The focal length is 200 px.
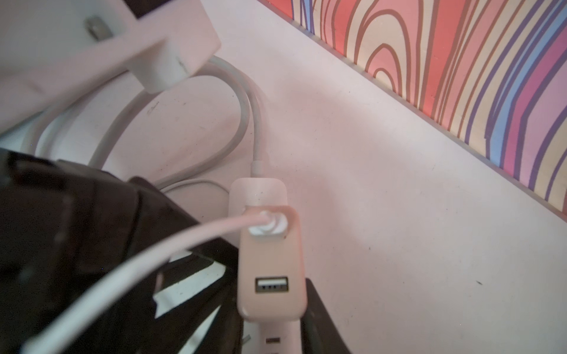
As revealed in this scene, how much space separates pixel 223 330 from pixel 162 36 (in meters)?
0.096

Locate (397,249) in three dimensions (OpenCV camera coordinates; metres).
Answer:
(0.103, 0.056, 0.165)

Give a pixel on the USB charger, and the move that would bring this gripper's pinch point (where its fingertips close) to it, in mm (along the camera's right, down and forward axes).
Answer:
[271,263], offset (-2, -19, -19)

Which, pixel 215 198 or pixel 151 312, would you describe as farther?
pixel 215 198

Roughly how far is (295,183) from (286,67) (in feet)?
0.461

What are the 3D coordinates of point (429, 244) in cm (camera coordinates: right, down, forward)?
(13.5, 5.4, 17.1)

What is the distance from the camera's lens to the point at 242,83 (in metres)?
0.215

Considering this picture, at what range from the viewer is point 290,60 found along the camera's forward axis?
0.795 ft

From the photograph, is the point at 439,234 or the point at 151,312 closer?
the point at 151,312

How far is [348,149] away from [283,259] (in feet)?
0.502

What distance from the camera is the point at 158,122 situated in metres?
0.181

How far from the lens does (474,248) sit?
6.91 inches

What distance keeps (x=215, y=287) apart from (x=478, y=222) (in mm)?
240

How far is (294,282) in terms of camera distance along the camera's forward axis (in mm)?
75

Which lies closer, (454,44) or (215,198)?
(215,198)

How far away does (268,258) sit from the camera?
77mm

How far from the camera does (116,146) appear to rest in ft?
0.545

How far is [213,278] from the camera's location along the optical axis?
0.139 meters
